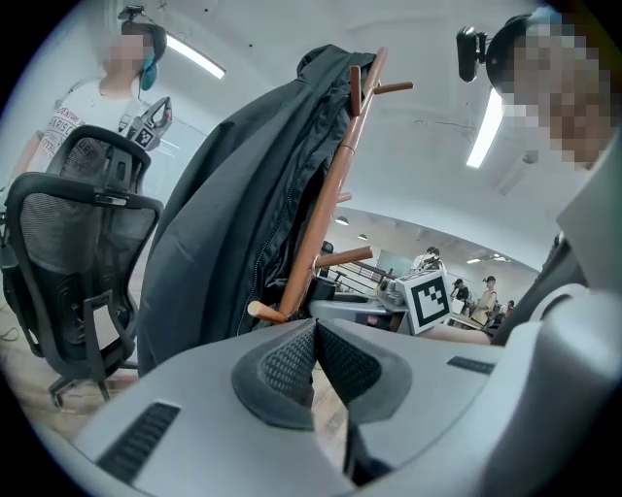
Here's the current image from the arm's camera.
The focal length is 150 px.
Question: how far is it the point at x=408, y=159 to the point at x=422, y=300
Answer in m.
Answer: 3.628

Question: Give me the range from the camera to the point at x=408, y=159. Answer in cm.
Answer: 252.5

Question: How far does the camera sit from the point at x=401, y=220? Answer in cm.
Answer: 279.2

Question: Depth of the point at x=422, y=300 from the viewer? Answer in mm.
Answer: 156

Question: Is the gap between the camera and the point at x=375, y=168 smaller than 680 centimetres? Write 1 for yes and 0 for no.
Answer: 1

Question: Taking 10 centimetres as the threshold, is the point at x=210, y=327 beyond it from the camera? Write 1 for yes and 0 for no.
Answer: 1

